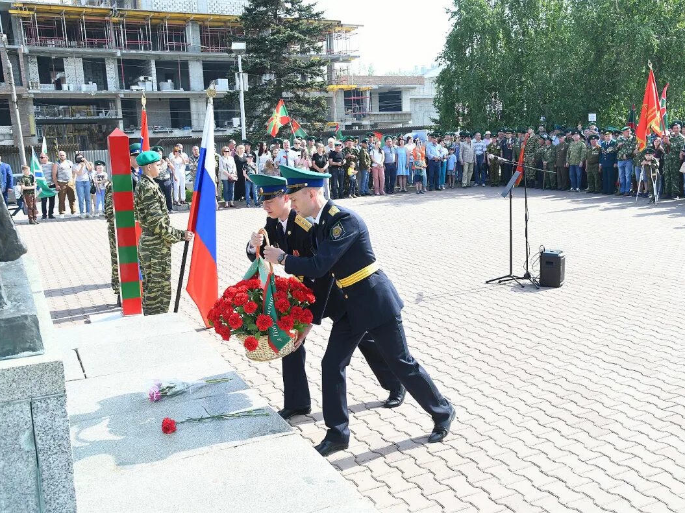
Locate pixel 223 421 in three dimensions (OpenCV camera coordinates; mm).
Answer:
(-779, 1083, 4575)

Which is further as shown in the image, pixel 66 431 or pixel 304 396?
pixel 304 396

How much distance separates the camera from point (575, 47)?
2553 cm

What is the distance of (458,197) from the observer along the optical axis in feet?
70.9

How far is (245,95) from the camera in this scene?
44.0m

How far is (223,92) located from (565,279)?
4743 centimetres

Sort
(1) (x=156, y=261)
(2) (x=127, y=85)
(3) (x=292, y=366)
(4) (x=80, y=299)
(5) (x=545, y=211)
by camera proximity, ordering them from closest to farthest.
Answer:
(3) (x=292, y=366) → (1) (x=156, y=261) → (4) (x=80, y=299) → (5) (x=545, y=211) → (2) (x=127, y=85)

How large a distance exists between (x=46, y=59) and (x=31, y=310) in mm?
55235

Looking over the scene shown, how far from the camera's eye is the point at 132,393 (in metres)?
5.13

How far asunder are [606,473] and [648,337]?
3063mm

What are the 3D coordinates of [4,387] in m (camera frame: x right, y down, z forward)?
(-1.27, 0.50, 2.65)

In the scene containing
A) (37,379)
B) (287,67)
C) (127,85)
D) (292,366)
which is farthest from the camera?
(127,85)

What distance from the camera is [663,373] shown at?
5871mm

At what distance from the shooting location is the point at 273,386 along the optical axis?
604 cm

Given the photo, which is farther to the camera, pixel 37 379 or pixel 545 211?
pixel 545 211

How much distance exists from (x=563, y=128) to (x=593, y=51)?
3.16 metres

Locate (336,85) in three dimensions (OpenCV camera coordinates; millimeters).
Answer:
(-512, -15224, 61657)

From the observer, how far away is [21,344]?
2739 millimetres

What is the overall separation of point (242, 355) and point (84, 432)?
264 cm

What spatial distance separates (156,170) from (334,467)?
4.42 meters

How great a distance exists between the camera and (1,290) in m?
2.79

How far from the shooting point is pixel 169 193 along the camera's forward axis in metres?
20.0

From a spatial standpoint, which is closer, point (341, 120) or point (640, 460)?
point (640, 460)
